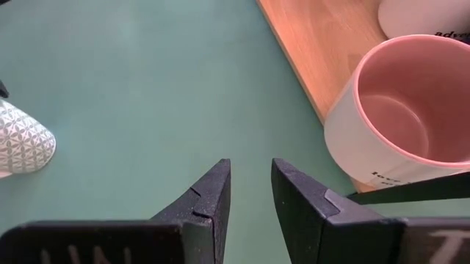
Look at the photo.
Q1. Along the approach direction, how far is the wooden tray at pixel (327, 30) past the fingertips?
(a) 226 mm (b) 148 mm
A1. (a)

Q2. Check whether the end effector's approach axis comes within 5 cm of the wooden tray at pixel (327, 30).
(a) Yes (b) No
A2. (b)

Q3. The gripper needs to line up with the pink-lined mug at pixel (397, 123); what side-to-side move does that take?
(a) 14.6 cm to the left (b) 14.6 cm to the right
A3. (b)

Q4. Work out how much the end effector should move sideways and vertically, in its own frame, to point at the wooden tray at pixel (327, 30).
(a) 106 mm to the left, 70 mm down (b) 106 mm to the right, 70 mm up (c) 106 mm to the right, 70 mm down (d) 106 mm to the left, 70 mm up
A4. (b)

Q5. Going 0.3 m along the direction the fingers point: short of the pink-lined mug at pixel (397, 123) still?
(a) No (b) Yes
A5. (a)

